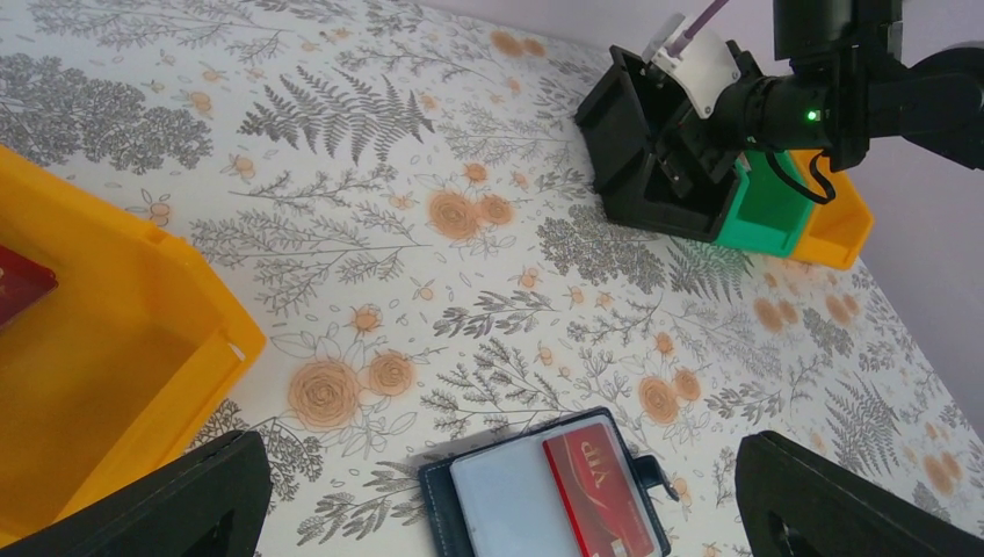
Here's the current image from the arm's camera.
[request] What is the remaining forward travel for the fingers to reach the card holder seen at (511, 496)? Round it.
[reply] About 0.14 m.
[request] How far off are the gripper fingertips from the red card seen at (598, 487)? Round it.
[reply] About 0.26 m.
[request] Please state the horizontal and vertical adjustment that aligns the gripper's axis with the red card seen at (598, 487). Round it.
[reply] 0.06 m to the right; 0.19 m down.
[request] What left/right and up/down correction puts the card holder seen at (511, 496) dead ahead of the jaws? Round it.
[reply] 0.01 m to the right; 0.17 m down.
